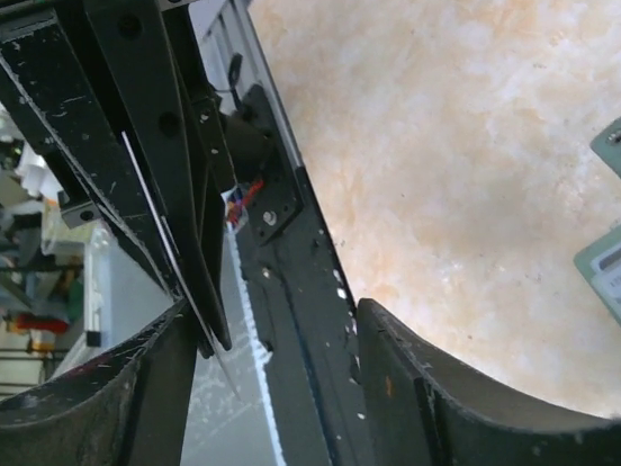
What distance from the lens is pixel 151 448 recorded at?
0.309ft

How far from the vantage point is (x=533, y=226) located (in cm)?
29.2

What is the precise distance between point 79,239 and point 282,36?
0.564m

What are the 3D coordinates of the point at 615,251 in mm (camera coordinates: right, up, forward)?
(152, -9, 246)

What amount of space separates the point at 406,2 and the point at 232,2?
35.4 cm

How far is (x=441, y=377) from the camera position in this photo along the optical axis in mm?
88

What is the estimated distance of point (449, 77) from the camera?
1.194 feet

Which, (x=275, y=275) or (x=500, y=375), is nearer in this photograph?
(x=500, y=375)

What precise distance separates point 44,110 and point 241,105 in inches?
17.48

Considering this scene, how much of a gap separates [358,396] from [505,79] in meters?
0.245

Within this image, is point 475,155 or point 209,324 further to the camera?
point 475,155

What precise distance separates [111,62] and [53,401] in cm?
11.7

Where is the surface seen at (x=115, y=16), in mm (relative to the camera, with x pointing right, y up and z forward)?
(-60, 67, 147)

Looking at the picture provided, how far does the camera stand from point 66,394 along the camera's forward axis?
0.246 ft

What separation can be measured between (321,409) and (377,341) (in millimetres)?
289

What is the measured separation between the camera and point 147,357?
0.310ft

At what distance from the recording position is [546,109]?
0.301 metres

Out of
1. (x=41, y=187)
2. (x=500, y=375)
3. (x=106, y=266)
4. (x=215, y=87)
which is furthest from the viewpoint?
(x=106, y=266)

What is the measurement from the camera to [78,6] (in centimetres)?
15.0

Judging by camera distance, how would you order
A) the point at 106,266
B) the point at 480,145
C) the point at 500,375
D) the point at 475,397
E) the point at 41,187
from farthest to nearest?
the point at 106,266, the point at 41,187, the point at 480,145, the point at 500,375, the point at 475,397

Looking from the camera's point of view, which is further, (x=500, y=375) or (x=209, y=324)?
(x=500, y=375)

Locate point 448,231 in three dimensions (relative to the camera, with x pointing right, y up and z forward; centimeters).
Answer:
(9.4, 0.1, 33.6)

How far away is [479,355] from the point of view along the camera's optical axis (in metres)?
0.299
